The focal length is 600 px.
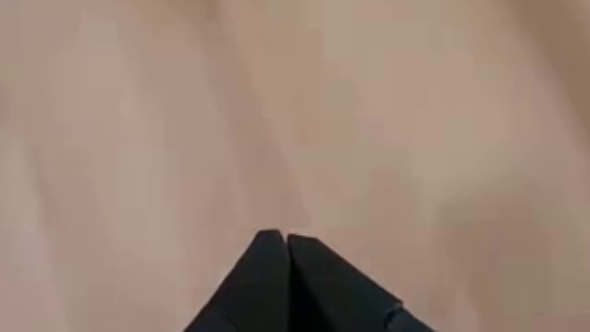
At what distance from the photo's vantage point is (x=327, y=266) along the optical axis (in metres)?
0.09

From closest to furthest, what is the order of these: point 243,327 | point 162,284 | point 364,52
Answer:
point 243,327 → point 162,284 → point 364,52

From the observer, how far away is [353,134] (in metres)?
0.23

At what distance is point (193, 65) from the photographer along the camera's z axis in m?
0.23

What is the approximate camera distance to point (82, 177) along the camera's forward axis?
0.713 ft

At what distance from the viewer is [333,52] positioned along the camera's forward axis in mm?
240

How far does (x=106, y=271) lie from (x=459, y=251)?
0.415 ft

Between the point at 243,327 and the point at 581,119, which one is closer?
the point at 243,327

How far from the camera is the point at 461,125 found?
9.33 inches

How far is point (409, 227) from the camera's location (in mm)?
225

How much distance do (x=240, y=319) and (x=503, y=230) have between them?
0.580ft

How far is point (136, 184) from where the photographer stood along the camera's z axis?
219mm

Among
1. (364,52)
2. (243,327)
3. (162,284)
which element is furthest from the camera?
(364,52)

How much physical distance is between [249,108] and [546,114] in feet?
0.37

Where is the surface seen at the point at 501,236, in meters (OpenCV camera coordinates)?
(0.074, 0.025, 0.228)

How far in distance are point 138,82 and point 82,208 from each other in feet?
0.17

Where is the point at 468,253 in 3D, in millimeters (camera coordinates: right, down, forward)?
(61, 31, 225)

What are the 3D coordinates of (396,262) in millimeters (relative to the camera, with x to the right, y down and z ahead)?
(35, 34, 221)

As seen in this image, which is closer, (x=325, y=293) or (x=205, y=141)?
(x=325, y=293)

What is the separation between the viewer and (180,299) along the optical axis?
0.21 m

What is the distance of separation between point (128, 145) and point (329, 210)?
7.8cm

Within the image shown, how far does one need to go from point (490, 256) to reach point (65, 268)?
152mm

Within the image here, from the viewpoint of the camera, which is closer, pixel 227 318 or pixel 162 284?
pixel 227 318
